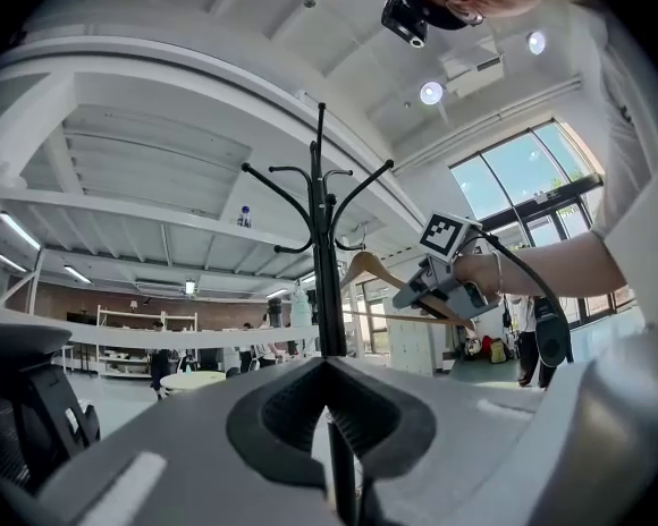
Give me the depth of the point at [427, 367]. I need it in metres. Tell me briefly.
Roughly 2.86 m.
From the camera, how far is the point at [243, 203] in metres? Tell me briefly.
I'd estimate 1.81 m.
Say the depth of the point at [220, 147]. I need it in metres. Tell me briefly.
Looks like 1.14 m.
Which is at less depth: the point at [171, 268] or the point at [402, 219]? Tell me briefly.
The point at [171, 268] is closer to the camera.
